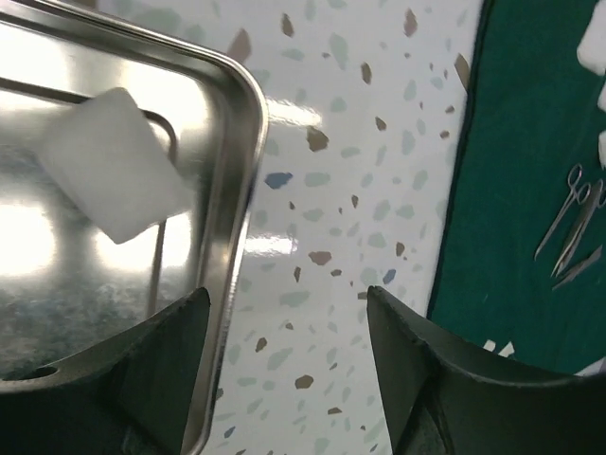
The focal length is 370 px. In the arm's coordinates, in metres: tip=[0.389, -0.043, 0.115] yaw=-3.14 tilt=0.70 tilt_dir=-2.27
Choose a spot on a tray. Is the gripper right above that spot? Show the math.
Tray: pixel (77, 283)
Spot straight below the gripper: (240, 245)
Gap right in the picture ≈ -0.080 m
Gap up in the picture ≈ -0.022 m
Picture right, in the arm's axes = (cos(yaw), sin(yaw)) = (cos(-3.14), sin(-3.14)) = (-1.000, -0.002)
Picture up, in the arm's axes = (-sin(yaw), cos(yaw)) = (0.002, -1.000)
Move = gap right · picture right + gap up · picture up = -0.080 · (-1.000, -0.002) + (-0.022) · (0.002, -1.000) = (0.080, 0.022) m
New position = tip + move = (0.389, -0.043) + (0.080, 0.022) = (0.469, -0.021) m
Length of the move = √(0.080² + 0.022²) = 0.083 m
Lined up (within 0.02 m)? 0.083 ≥ 0.02, so no
